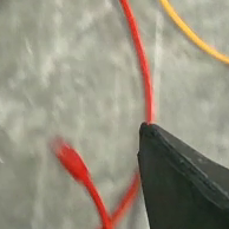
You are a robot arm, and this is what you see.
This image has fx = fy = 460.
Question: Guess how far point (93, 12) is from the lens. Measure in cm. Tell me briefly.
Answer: From the lens, point (93, 12) is about 39.5 cm away.

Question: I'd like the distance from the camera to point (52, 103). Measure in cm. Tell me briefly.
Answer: The range from the camera to point (52, 103) is 36.4 cm.

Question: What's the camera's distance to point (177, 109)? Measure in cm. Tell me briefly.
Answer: Point (177, 109) has a depth from the camera of 44.0 cm.

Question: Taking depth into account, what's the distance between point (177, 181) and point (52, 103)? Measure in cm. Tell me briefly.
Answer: A straight line from point (177, 181) to point (52, 103) would be 26.3 cm long.

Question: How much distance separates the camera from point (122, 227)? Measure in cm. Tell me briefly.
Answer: The range from the camera to point (122, 227) is 39.1 cm.

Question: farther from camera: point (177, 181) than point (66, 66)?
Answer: No

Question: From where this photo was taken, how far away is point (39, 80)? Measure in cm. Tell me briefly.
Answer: The camera sees point (39, 80) at a depth of 35.9 cm.

